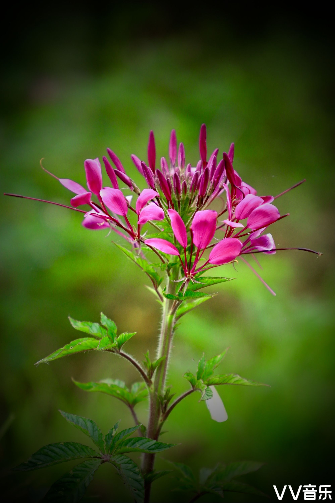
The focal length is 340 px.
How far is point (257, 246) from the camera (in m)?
0.173
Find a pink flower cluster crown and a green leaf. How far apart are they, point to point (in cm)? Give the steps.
Pink flower cluster crown: pixel (181, 207), depth ≈ 18.6 cm
Green leaf: pixel (57, 454), depth ≈ 14.9 cm
Difference in the image plane ≈ 12.6 cm
Depth difference = 18.6 - 14.9 = 3.7 cm
Total distance = √(difference in the image plane² + depth difference²) = √(12.6² + 3.7²) = 13.1 cm
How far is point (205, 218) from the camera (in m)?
0.149
